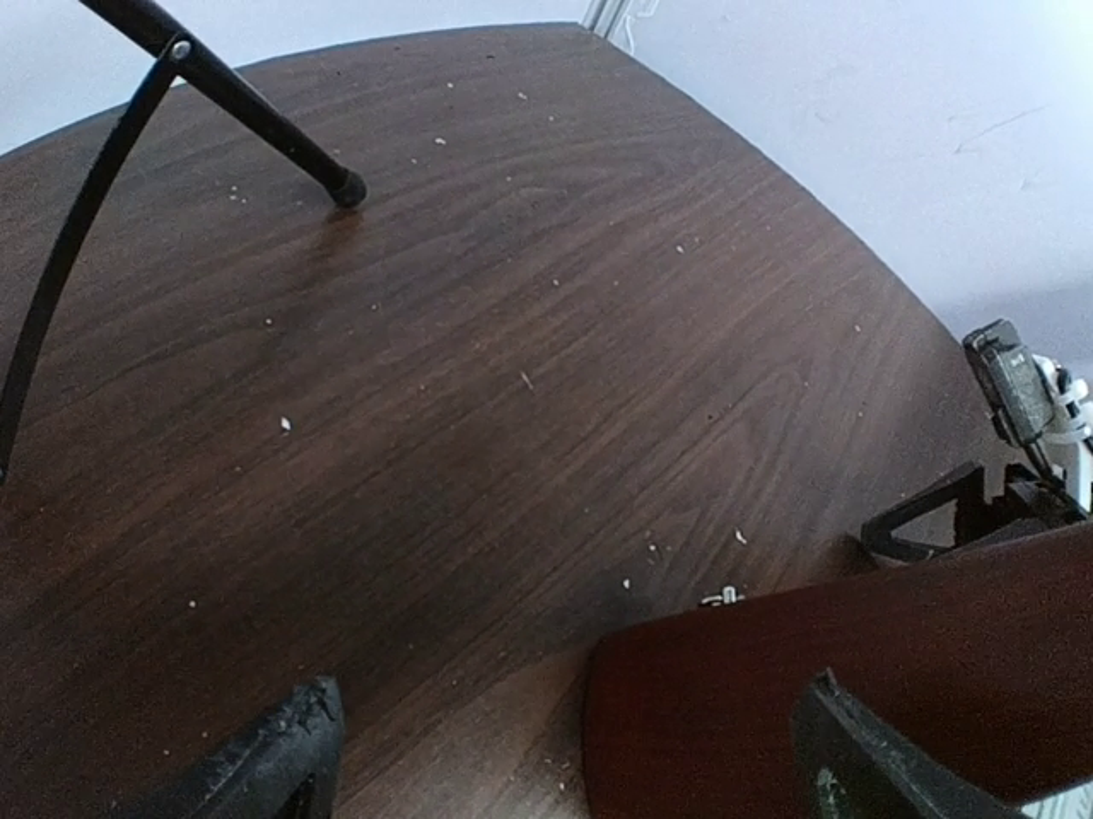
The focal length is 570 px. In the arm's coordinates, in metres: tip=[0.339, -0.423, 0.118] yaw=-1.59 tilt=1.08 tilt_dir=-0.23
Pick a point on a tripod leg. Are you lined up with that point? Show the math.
Tripod leg: pixel (142, 21)
Going straight down, the gripper lands at: (464, 742)
Offset right in the picture: about -0.141 m
Offset up in the picture: about 0.141 m
Picture right, in the arm's axes = (cos(yaw), sin(yaw)) = (cos(-1.59), sin(-1.59)) = (-0.019, -1.000)
Picture up, in the arm's axes = (-sin(yaw), cos(yaw)) = (1.000, -0.019)
Move = offset right * picture right + offset up * picture up = -0.141 * (-0.019, -1.000) + 0.141 * (1.000, -0.019) = (0.144, 0.138) m
Goal = tip + move = (0.339, -0.423) + (0.144, 0.138) = (0.483, -0.285) m
Length of the move = sqrt(0.144^2 + 0.138^2) = 0.199 m
Lined up (within 0.02 m)? 0.199 >= 0.02, so no
